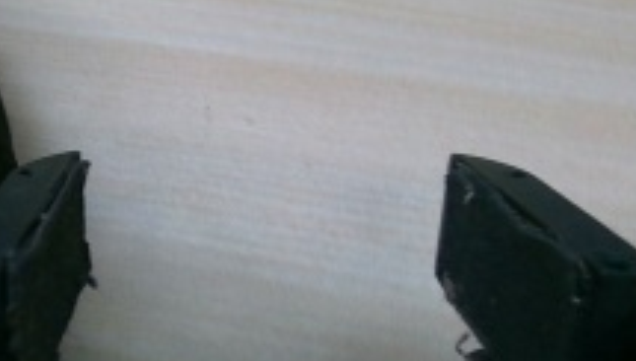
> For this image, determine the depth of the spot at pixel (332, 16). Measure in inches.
Approx. 6.5 inches
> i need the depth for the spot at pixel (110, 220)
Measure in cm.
Approx. 13.7 centimeters
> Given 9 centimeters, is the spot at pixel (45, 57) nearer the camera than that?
No
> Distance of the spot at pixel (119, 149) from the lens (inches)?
Approx. 5.7 inches
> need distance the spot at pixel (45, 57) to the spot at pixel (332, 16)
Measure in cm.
Approx. 7.4 centimeters
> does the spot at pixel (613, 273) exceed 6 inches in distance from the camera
No
